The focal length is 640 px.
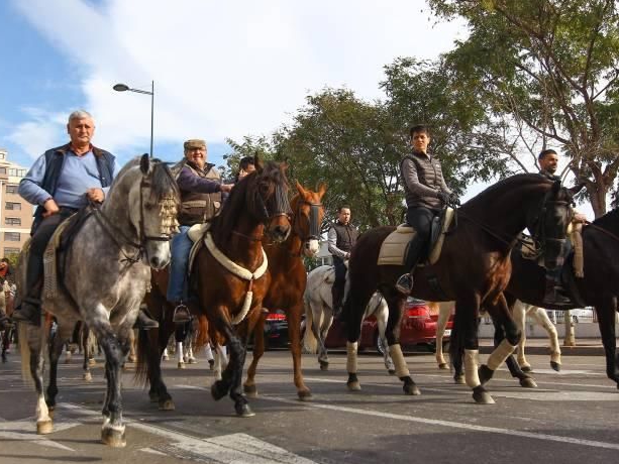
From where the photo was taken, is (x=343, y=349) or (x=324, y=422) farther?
(x=343, y=349)

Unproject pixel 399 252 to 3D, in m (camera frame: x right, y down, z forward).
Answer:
(1.21, 0.28, 8.65)

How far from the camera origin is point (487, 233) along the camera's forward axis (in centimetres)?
769

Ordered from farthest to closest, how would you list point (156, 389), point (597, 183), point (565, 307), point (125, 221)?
1. point (597, 183)
2. point (565, 307)
3. point (156, 389)
4. point (125, 221)

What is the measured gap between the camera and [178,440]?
542cm

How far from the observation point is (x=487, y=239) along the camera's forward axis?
301 inches

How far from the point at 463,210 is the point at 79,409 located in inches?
205

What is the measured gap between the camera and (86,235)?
5.80 meters

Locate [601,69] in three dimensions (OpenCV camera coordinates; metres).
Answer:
(9.18, -5.13, 20.27)

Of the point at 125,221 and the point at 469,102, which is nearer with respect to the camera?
the point at 125,221

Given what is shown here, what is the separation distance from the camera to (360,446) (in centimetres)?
498

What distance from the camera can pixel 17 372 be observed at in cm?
1372

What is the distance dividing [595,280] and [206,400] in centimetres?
534

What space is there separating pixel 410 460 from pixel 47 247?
3.92 m

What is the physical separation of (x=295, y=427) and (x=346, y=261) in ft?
23.3

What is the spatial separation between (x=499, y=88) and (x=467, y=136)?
123 inches

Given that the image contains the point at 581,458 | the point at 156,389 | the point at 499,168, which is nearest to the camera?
the point at 581,458

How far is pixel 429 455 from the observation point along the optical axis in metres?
4.64

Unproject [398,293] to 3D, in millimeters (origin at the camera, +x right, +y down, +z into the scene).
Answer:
(1295, 890, 9372)

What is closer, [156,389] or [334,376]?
[156,389]

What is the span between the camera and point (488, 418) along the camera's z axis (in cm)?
612

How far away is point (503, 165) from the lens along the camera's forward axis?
23553 mm

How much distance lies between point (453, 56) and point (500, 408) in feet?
53.2
